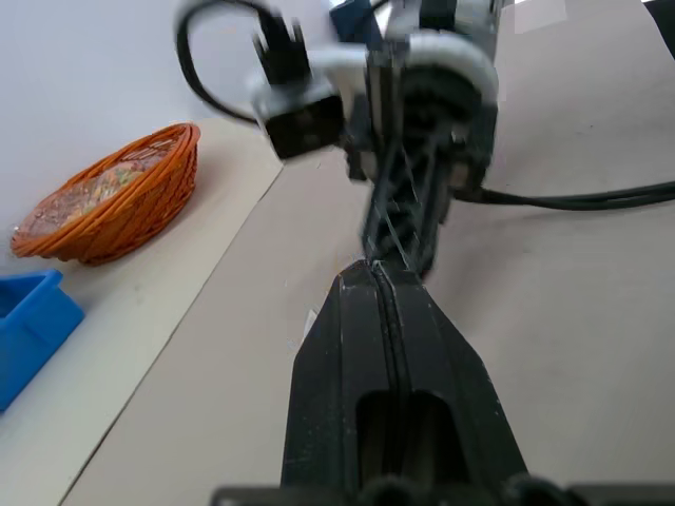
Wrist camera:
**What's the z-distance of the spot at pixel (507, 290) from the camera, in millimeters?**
Estimated at 223mm.

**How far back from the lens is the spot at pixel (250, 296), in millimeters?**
About 330mm from the camera.

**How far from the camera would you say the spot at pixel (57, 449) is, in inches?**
11.9in or so.

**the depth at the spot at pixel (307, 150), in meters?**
0.224m.

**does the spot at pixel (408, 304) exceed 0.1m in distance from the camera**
no

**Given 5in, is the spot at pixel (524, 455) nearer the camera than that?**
no

